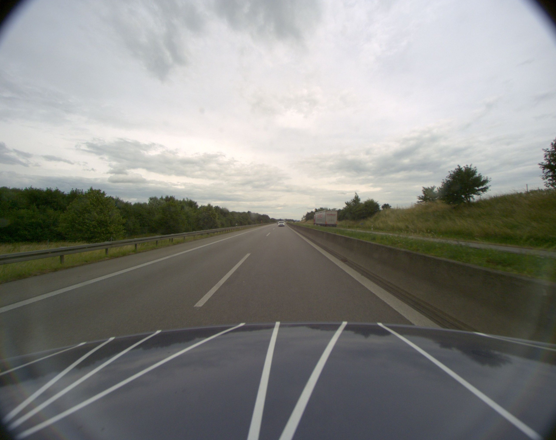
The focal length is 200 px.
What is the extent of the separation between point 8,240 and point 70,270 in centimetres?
4116

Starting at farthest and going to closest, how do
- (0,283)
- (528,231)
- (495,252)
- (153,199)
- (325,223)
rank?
(153,199), (325,223), (528,231), (495,252), (0,283)

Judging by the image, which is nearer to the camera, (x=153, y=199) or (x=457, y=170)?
(x=457, y=170)

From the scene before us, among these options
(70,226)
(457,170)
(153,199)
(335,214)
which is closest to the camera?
(70,226)

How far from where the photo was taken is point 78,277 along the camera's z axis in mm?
6498

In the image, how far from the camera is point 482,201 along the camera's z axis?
80.7 ft

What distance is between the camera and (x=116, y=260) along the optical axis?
945 cm

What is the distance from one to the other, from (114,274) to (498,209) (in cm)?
3240

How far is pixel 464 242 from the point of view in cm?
1657

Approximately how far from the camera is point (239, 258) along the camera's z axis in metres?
9.14

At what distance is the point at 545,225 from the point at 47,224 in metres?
62.8

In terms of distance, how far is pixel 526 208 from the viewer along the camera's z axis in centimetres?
1864

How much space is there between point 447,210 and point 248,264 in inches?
1303

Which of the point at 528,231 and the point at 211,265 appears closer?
the point at 211,265

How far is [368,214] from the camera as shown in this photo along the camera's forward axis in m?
52.1

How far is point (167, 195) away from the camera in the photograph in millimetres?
70383

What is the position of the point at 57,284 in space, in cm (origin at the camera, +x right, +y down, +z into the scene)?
(-649, 189, 581)

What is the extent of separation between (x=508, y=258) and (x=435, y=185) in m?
38.5

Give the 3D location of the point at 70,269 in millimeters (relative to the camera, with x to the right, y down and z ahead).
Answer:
(-7824, 1854, 7467)

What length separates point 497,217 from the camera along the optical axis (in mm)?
19896

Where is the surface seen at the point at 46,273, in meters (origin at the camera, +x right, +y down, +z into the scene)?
(-7.97, 1.83, 6.79)

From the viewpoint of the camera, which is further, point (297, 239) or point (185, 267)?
point (297, 239)

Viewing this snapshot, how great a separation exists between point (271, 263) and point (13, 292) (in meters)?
7.23
